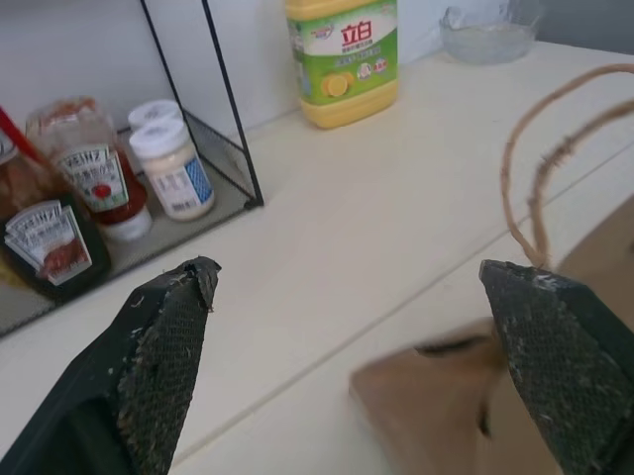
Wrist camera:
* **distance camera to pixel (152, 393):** 6.6 cm
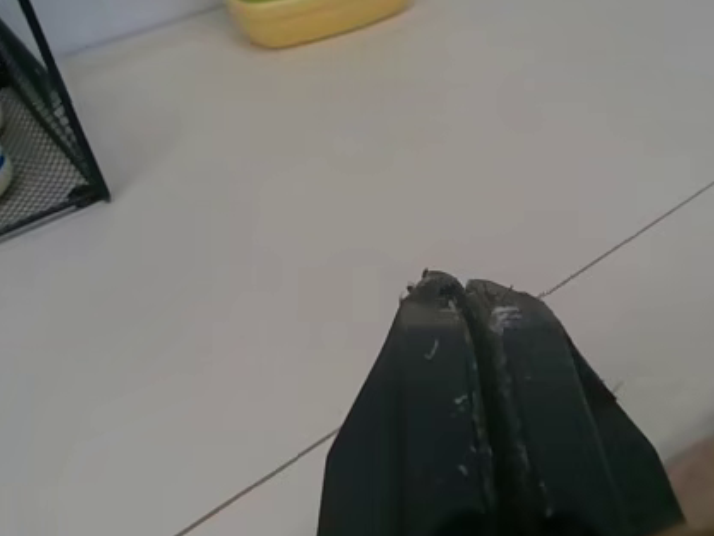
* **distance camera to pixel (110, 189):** 38.2 cm
